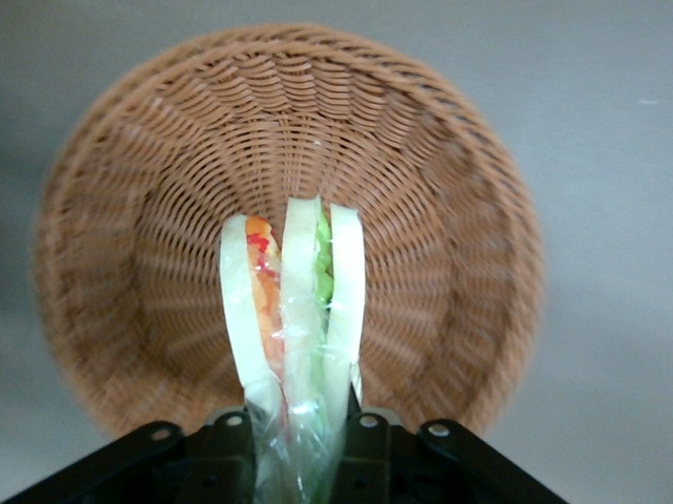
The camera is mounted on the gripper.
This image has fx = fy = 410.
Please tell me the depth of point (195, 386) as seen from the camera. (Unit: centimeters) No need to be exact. Around 29 cm.
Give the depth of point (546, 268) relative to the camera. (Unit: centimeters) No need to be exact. Around 28 cm.
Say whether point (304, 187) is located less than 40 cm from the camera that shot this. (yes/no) Yes.
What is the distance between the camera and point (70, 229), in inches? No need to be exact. Around 9 in.
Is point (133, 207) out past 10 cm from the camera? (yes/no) Yes.
